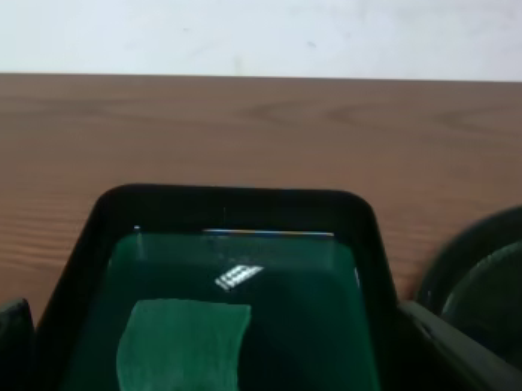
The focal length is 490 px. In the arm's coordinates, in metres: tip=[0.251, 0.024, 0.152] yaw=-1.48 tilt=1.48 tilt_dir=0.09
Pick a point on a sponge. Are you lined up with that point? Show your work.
Sponge: at (185, 355)
Spot straight below the gripper: below the picture
Error right in the picture: about -0.015 m
Error up in the picture: about 0.090 m
Picture right, in the arm's axes = (cos(yaw), sin(yaw)) = (cos(-1.48), sin(-1.48)) = (0.091, -0.996)
Picture up, in the arm's axes = (-sin(yaw), cos(yaw)) = (0.996, 0.091)
Move = error right * picture right + error up * picture up = -0.015 * (0.091, -0.996) + 0.090 * (0.996, 0.091) = (0.088, 0.023) m
New position = tip + move = (0.251, 0.024) + (0.088, 0.023) = (0.339, 0.047) m
Distance to move = sqrt(0.088^2 + 0.023^2) = 0.091 m
Lined up (within 0.02 m)? 0.091 >= 0.02, so no
